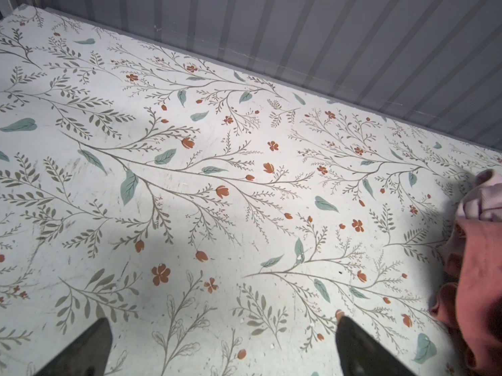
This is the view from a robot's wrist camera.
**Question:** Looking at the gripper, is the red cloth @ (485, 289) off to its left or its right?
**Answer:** right

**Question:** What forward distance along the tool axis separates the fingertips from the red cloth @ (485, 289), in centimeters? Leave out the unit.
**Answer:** 9.4

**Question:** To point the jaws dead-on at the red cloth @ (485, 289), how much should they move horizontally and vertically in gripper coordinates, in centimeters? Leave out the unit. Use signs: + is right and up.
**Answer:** [25.6, -8.1]

